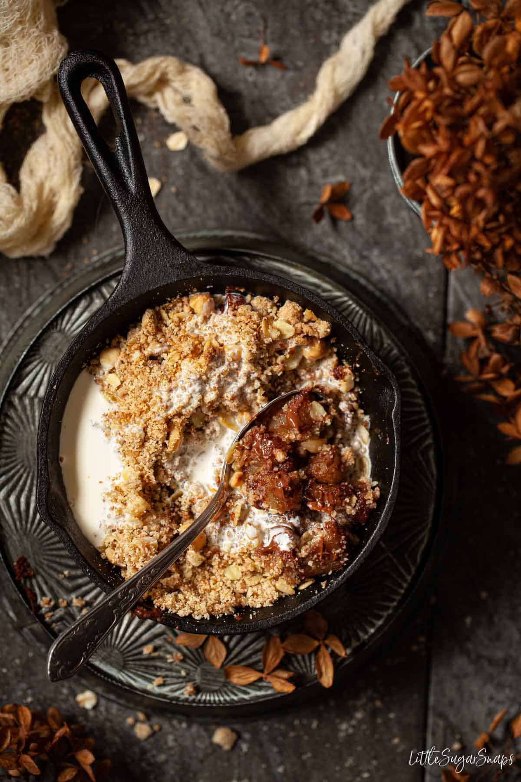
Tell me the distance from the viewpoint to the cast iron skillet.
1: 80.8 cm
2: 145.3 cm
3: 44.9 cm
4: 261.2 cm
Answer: 3
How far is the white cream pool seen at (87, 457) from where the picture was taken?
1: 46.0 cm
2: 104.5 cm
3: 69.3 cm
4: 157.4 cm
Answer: 1
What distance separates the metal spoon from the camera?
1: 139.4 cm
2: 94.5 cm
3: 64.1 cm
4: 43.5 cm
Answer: 4
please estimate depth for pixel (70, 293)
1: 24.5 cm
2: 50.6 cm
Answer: 2
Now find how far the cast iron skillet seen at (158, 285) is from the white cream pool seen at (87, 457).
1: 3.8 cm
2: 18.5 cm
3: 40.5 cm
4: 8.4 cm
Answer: 4
